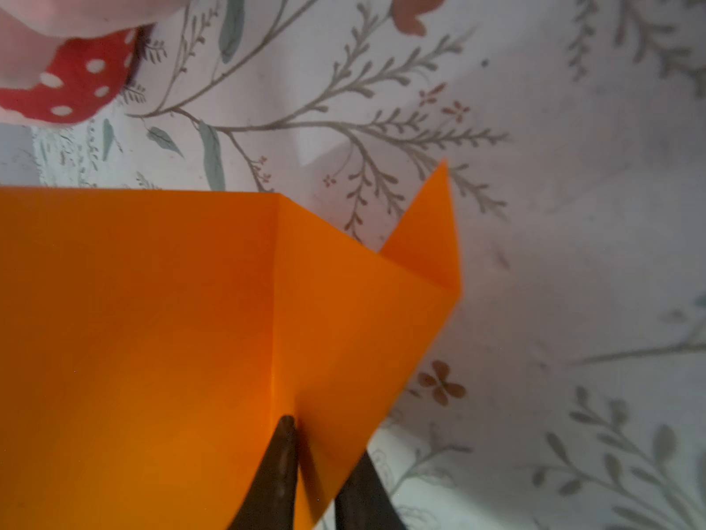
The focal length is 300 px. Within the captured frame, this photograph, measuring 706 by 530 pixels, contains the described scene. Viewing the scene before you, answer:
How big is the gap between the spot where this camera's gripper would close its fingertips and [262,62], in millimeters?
123

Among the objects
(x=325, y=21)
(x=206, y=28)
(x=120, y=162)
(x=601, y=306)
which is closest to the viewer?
(x=601, y=306)

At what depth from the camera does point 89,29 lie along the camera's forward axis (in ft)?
0.272

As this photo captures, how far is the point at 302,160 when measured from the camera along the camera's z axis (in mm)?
103

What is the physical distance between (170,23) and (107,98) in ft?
0.178

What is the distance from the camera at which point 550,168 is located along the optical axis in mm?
70

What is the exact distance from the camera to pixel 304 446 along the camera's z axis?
0.090 meters

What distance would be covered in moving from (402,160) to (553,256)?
0.042 metres

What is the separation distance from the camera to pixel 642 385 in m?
0.068

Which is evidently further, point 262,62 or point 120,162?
point 120,162

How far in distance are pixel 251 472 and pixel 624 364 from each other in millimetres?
125

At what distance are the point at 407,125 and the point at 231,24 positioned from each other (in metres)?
0.086

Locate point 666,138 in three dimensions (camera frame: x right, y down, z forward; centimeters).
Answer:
(5.6, -2.1, 6.1)

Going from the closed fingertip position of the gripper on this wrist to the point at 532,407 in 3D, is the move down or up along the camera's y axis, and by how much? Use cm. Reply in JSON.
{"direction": "up", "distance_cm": 1.7}

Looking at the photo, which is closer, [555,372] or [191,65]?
[555,372]

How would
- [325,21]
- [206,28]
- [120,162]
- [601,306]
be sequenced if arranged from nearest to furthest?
[601,306]
[325,21]
[206,28]
[120,162]

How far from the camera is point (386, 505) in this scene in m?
0.062

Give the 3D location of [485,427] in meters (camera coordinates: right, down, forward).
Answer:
(0.035, 0.041, 0.086)

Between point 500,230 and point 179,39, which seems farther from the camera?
point 179,39

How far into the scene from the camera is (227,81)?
116mm

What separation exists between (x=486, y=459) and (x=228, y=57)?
0.518ft

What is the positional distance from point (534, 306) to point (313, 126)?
0.263 ft

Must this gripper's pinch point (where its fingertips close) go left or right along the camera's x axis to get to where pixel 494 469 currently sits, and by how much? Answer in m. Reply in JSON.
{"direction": "right", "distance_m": 0.051}

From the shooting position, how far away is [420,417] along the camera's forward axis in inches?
3.78

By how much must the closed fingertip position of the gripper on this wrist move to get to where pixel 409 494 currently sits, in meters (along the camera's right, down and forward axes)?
(0.031, 0.022, 0.009)

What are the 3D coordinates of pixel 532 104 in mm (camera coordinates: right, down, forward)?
(38, -33, 69)

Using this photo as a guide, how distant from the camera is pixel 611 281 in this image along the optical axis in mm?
68
